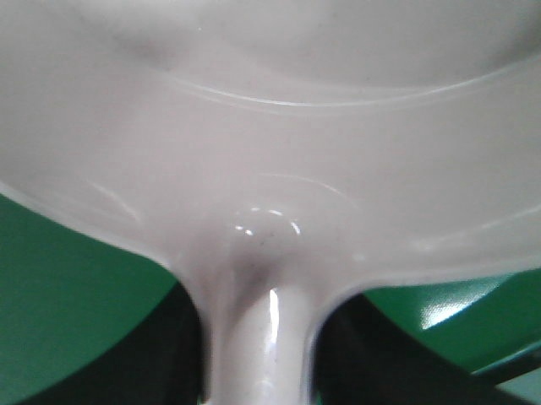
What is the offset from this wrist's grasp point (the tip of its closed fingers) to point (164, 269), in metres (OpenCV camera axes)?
(-0.041, 0.008, 0.064)

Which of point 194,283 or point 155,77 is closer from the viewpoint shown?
point 194,283

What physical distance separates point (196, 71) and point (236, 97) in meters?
0.01

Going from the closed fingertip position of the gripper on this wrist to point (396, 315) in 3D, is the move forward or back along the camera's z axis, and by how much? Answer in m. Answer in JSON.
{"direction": "forward", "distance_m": 0.066}

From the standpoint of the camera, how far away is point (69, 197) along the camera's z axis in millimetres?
117

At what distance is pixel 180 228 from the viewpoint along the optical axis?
108 millimetres

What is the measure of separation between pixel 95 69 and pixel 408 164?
8.7 cm

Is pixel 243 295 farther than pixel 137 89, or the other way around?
pixel 137 89

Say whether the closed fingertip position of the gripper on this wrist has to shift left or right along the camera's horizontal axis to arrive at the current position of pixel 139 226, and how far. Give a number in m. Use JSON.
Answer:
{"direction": "left", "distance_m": 0.032}

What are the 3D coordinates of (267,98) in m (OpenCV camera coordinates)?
(0.003, -0.025, 0.119)

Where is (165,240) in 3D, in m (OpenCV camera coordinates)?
(-0.024, 0.014, 0.108)

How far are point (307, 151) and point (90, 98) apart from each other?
0.194 ft

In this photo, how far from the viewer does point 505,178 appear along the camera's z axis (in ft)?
0.35

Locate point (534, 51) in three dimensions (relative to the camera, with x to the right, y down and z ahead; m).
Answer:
(0.077, -0.037, 0.116)

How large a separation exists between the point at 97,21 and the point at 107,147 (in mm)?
34

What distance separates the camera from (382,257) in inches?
4.22

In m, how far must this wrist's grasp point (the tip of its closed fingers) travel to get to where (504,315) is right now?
0.14

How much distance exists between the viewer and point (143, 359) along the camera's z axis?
0.07 meters

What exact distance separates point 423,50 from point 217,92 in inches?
2.24

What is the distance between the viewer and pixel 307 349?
74 millimetres

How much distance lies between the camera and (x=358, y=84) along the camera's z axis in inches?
4.65

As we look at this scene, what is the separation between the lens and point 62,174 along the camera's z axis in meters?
0.11

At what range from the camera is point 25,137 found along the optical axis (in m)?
0.11

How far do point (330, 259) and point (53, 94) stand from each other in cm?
8.2
